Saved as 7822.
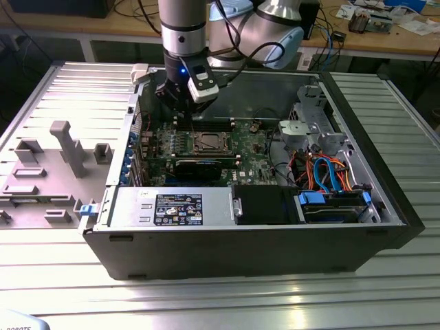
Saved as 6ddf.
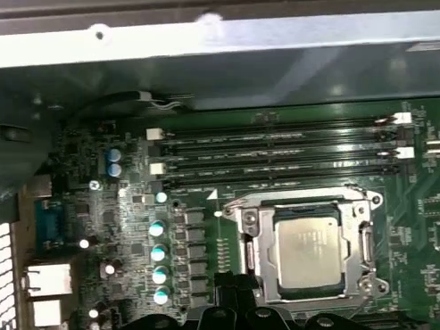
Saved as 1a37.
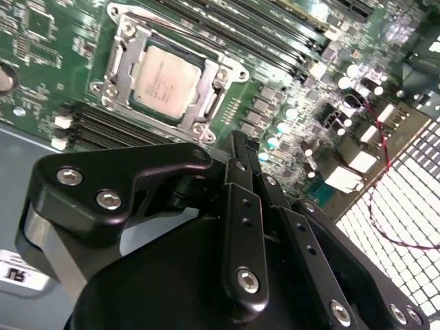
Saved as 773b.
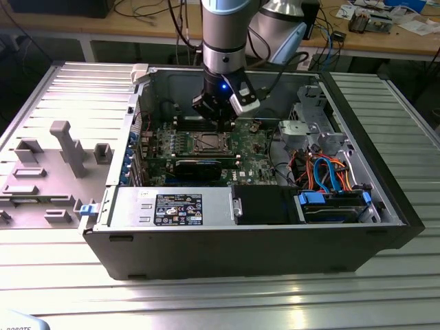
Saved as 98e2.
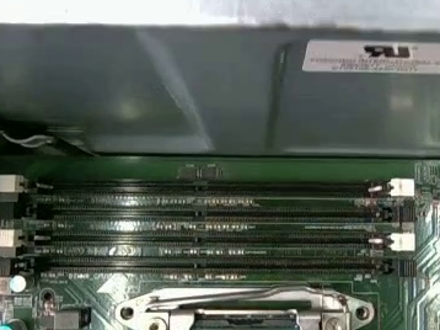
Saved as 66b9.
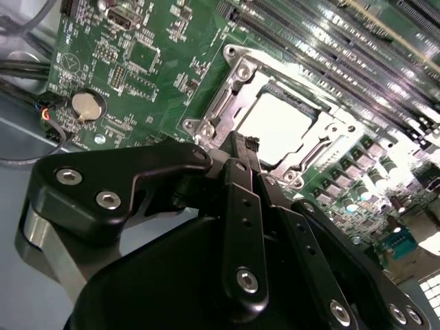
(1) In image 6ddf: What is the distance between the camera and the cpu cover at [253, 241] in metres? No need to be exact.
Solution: 0.22 m
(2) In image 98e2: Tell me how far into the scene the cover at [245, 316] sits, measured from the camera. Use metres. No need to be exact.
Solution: 0.19 m
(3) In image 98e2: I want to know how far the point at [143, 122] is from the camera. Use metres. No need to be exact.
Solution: 0.16 m
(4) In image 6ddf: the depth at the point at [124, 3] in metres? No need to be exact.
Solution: 0.07 m
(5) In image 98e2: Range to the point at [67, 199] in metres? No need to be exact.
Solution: 0.20 m
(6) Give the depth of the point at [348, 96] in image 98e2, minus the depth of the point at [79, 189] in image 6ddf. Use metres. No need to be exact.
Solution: -0.10 m
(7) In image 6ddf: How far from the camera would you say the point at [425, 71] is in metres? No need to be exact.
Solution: 0.15 m
